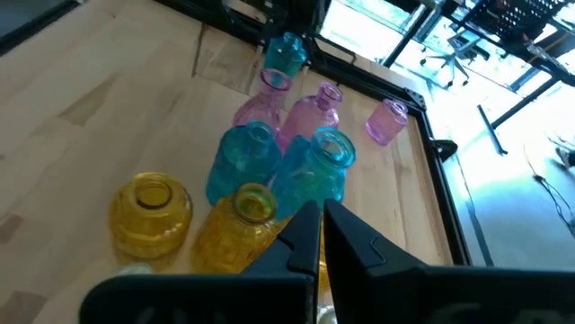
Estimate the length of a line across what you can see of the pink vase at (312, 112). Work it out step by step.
Physical size ≈ 8.0 cm
Edges: (281, 128), (341, 99)
Size in the image = √((341 − 281)² + (128 − 99)²) = 67 px
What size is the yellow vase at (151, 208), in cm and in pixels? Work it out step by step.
Physical size ≈ 6.9 cm
Edges: (140, 261), (159, 173)
Size in the image = √((159 − 140)² + (261 − 173)²) = 90 px
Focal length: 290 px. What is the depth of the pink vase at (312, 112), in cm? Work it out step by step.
Depth = focal length × physical size / size in the image = 290 × 8.0 / 67 = 34.6 cm
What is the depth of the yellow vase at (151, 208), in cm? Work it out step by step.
Depth = focal length × physical size / size in the image = 290 × 6.9 / 90 = 22.2 cm
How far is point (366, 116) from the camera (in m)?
0.649
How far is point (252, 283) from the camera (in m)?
0.035
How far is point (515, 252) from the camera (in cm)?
200.4
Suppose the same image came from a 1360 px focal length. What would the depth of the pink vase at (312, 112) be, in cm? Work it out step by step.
Depth = focal length × physical size / size in the image = 1360 × 8.0 / 67 = 162.4 cm
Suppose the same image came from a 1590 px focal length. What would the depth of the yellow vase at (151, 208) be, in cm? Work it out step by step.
Depth = focal length × physical size / size in the image = 1590 × 6.9 / 90 = 121.9 cm
